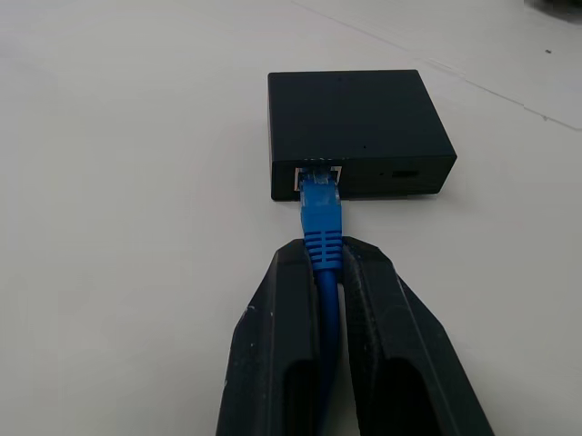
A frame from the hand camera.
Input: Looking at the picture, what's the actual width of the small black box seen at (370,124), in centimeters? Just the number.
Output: 5.8
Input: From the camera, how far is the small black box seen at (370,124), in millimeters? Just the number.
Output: 118
